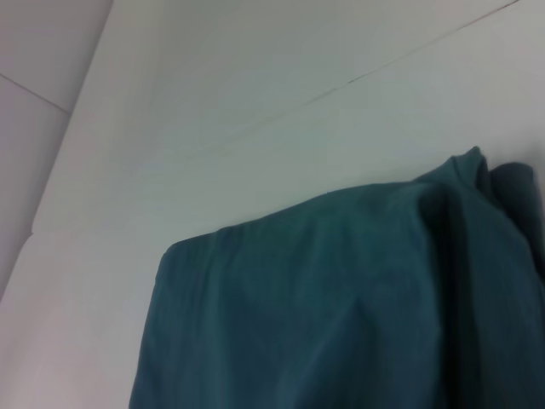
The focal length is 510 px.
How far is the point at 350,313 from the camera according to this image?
0.251 meters

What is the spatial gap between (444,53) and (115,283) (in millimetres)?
358

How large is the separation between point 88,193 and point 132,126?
0.333ft

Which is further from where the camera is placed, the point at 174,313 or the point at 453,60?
the point at 174,313

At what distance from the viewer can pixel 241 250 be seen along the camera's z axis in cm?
35.5

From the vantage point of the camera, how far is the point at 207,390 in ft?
1.096

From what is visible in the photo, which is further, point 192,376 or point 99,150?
point 99,150

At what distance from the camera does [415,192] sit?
22.9 cm

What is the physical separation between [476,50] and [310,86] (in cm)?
13.5

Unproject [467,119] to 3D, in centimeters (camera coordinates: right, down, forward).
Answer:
(10.2, -4.7, 27.9)

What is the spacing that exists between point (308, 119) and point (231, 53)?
183mm

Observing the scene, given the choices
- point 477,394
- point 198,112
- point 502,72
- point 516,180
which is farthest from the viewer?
point 198,112

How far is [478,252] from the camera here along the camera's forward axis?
0.696ft

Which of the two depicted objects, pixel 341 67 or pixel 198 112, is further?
pixel 198 112

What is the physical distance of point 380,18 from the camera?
14.64 inches

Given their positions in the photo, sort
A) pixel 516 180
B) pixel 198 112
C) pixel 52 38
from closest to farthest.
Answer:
1. pixel 516 180
2. pixel 198 112
3. pixel 52 38

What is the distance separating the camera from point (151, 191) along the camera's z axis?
0.525 metres

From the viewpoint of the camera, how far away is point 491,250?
0.688 feet

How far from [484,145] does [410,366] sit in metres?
0.120

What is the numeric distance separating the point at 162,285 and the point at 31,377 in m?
0.243

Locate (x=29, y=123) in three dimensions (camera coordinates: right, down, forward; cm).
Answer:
(-39.4, -13.2, 82.6)

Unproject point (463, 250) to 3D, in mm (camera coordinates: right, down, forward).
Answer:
(77, 19, 216)

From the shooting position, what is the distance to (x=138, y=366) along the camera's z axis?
0.372m
